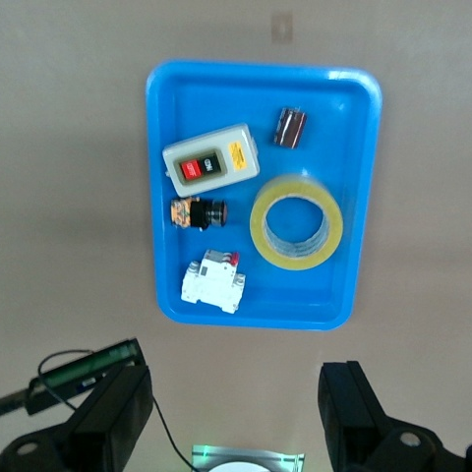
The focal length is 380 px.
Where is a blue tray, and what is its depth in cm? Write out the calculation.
Position in the image: (196, 98)
Edge pixels: (253, 326), (265, 65)
Apparent size = √((265 - 253)² + (326 - 65)²) = 261 px
Real size ≈ 32.9 cm
Depth = focal length · real size / apparent size = 380 · 32.9 / 261 = 47.9 cm
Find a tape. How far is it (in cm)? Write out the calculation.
Position in the image: (292, 256)
Edge pixels: (252, 208), (340, 237)
Apparent size = √((340 - 252)² + (237 - 208)²) = 93 px
Real size ≈ 11.1 cm
Depth = focal length · real size / apparent size = 380 · 11.1 / 93 = 45.4 cm
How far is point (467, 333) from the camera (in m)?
0.56
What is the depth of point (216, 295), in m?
0.50
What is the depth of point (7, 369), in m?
0.60
